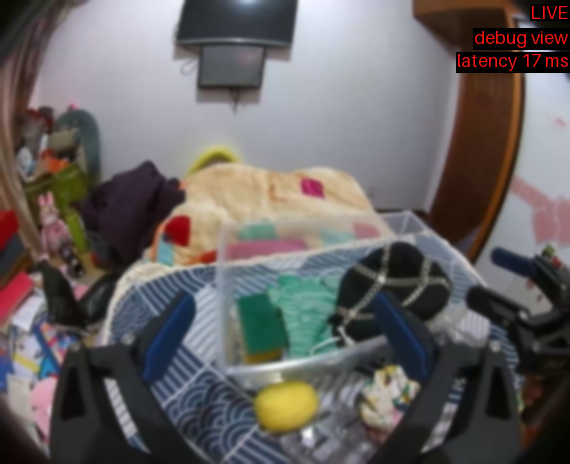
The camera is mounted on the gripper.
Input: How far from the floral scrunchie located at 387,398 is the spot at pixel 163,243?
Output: 559 mm
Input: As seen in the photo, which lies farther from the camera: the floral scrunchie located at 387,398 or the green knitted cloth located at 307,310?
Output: The green knitted cloth
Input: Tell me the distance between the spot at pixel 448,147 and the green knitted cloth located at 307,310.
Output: 2440 mm
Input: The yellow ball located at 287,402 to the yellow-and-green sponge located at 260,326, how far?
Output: 74 mm
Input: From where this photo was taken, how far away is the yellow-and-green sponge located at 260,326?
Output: 180 mm
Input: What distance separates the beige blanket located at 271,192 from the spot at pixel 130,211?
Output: 428 mm
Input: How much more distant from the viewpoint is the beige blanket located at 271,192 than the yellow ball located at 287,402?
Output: 570 mm
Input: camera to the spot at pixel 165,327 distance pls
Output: 74 mm
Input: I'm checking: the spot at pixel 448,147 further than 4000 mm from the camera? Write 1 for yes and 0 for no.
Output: 0
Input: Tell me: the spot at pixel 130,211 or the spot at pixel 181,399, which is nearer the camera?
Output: The spot at pixel 181,399
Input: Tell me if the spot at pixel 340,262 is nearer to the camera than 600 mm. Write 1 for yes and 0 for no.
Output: 1
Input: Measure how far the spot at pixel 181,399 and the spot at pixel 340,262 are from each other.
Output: 260 mm
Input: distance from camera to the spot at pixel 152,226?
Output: 533 mm
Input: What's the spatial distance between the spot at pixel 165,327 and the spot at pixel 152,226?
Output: 564 mm
